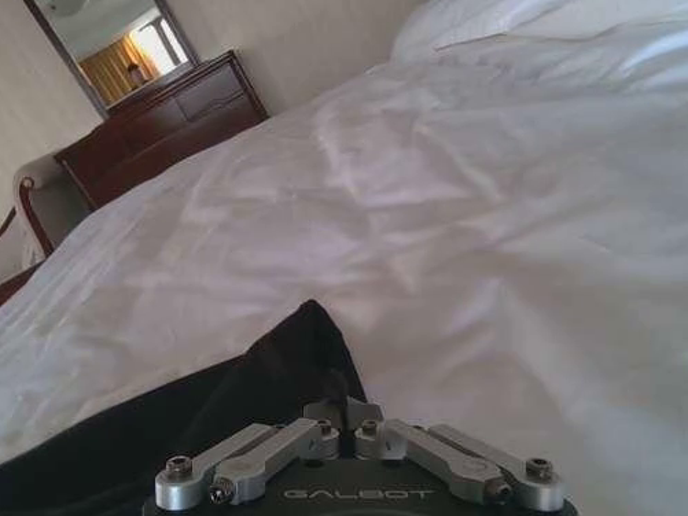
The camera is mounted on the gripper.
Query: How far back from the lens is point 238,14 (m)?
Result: 3.250 m
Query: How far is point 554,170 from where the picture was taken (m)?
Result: 0.421 m
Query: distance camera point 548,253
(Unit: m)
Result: 0.314 m
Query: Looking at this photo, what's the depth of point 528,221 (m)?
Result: 0.358 m
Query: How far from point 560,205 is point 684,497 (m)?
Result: 0.214 m
